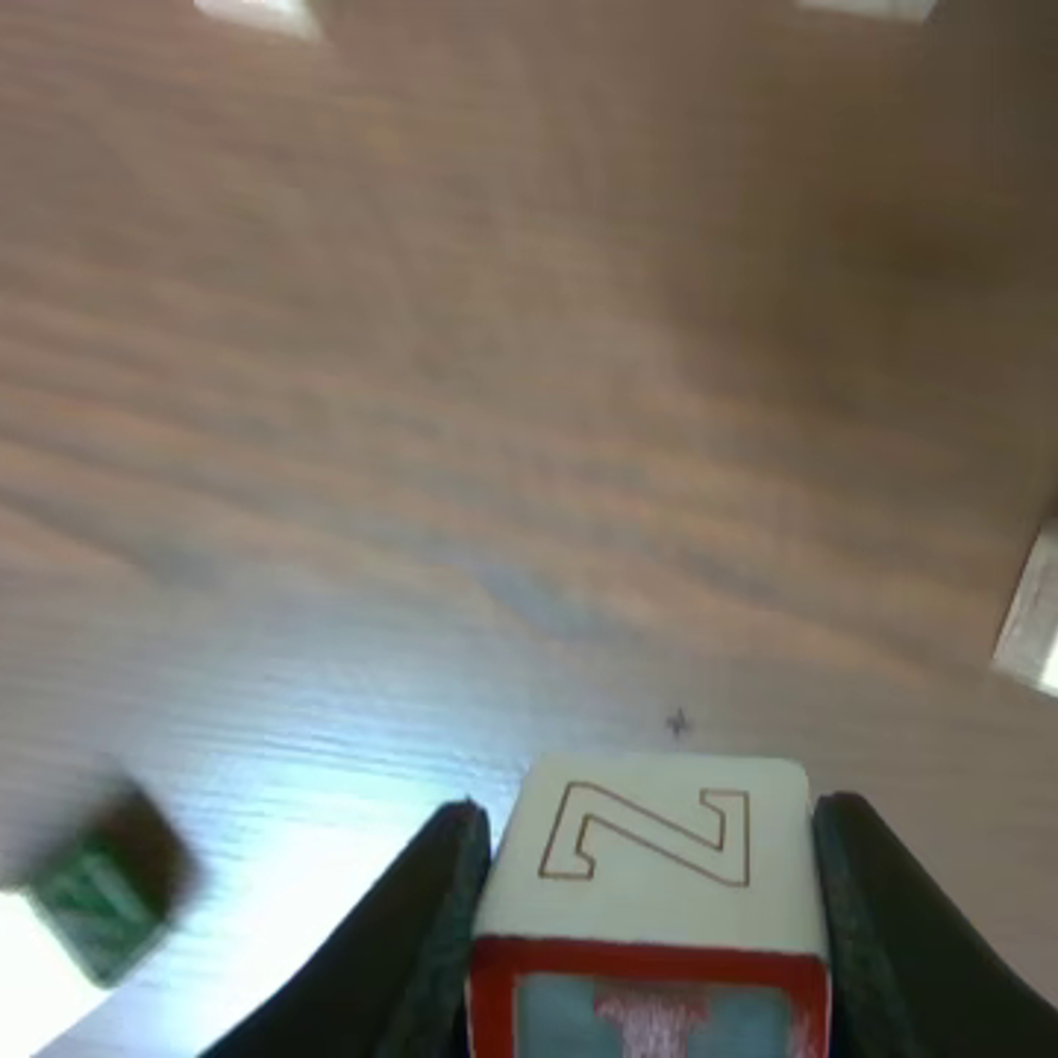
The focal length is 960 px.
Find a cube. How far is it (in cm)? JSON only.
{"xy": [650, 944], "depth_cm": 7.3}
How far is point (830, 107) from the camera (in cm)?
21.0
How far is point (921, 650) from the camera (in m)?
0.214
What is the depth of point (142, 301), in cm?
21.2
